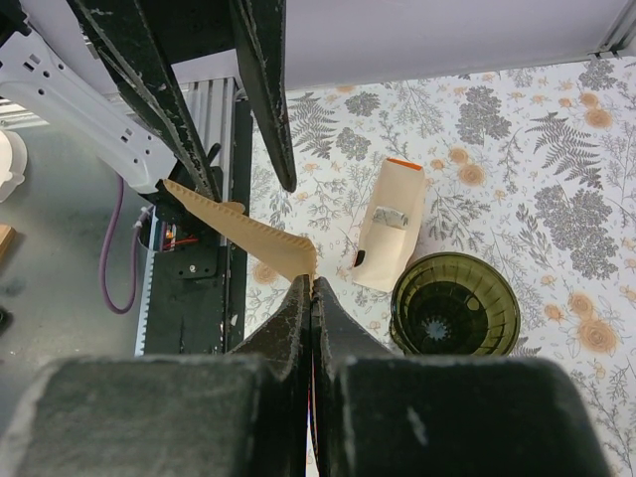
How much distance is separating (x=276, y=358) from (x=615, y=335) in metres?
0.58

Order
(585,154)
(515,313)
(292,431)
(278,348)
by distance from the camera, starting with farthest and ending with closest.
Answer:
(585,154), (515,313), (278,348), (292,431)

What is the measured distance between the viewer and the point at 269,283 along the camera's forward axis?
57.7cm

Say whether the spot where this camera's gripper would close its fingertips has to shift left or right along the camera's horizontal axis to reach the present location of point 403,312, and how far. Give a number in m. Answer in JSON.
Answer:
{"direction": "right", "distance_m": 0.081}

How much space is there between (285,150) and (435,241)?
0.46m

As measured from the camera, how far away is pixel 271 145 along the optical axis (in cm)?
15.9

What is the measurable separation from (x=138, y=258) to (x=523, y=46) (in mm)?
789

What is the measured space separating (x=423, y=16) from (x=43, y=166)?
0.74 m

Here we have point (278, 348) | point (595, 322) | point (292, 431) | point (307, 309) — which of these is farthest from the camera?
point (595, 322)

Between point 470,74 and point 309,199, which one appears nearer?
point 309,199

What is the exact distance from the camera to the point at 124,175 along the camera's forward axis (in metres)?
0.47

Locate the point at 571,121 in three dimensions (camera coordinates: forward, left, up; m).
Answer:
(0.636, -0.422, 0.195)

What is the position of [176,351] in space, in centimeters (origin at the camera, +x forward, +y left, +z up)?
(54.5, 19.7, -15.6)

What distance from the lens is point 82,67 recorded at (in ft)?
2.35

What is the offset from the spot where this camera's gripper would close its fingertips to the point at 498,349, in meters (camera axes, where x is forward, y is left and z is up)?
(0.171, -0.153, -0.073)

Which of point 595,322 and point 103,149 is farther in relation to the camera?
point 595,322

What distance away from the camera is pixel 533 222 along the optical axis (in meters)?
0.57

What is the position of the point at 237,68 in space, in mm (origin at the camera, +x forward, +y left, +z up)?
(746, 153, 331)

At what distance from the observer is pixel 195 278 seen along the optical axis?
1.907ft

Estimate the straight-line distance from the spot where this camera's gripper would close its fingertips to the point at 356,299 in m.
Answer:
0.41

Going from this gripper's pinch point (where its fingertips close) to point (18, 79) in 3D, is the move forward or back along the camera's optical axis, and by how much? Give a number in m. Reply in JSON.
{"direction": "forward", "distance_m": 0.213}

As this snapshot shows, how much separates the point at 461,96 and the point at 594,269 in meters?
0.35

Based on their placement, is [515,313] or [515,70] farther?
[515,70]

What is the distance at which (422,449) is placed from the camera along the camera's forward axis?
3.0 cm

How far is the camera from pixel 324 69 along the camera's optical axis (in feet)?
2.46

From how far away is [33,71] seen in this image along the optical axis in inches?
14.59

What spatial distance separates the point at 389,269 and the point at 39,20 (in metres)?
0.70
